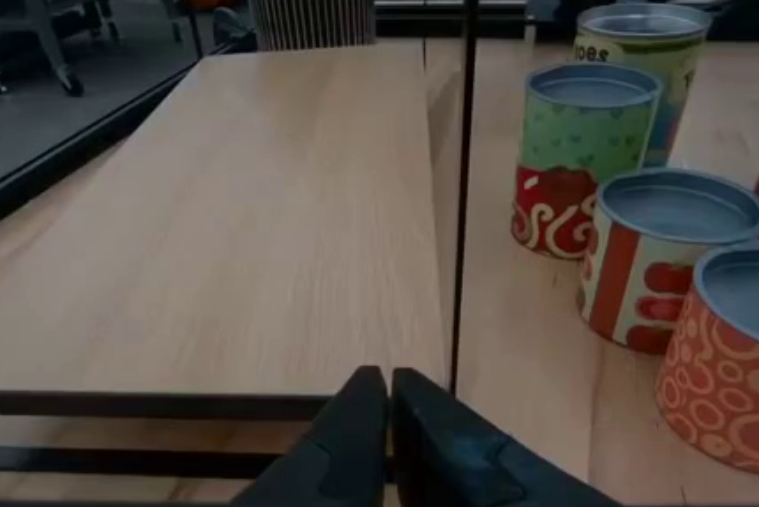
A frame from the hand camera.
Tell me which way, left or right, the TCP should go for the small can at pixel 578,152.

Right, as far as I can tell.

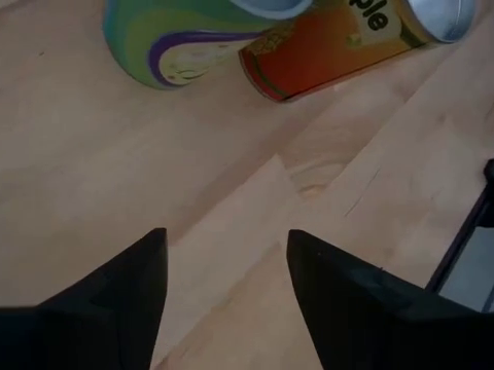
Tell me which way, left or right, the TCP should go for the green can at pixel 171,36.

Left, as far as I can tell.

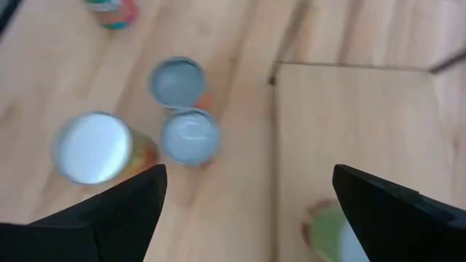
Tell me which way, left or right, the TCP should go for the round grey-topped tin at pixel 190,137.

Left, as far as I can tell.

